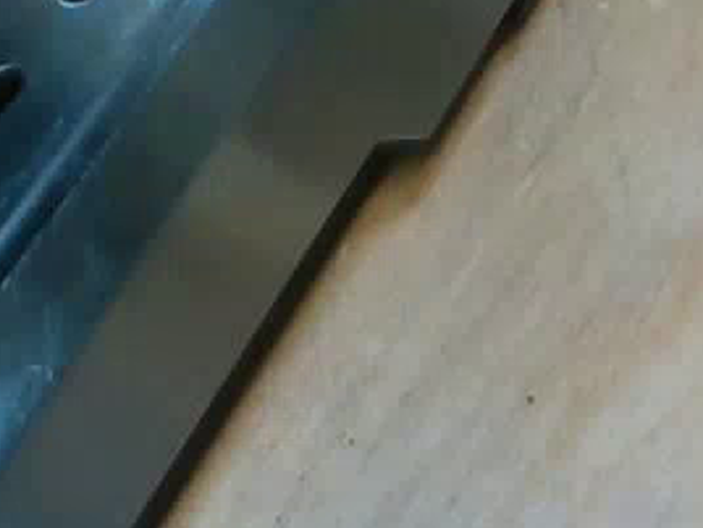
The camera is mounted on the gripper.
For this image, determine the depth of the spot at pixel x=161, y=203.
20.6 centimeters
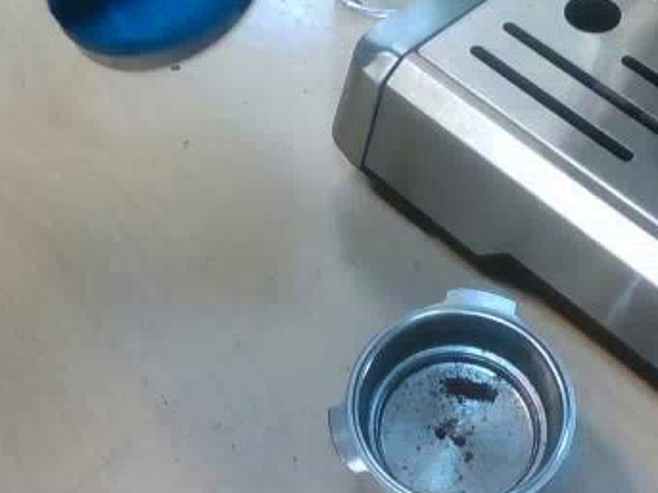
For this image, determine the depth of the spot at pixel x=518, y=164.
36.5 centimeters
